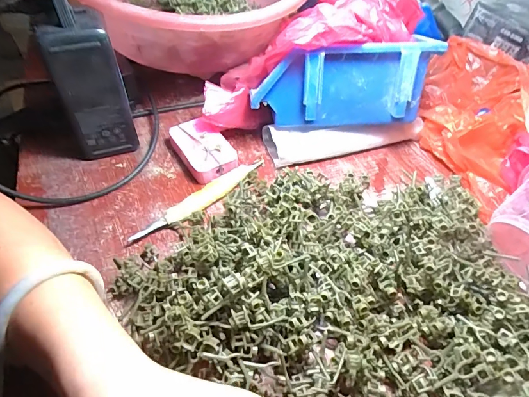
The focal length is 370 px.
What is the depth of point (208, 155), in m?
0.37
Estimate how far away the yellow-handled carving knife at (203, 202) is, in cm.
34.8
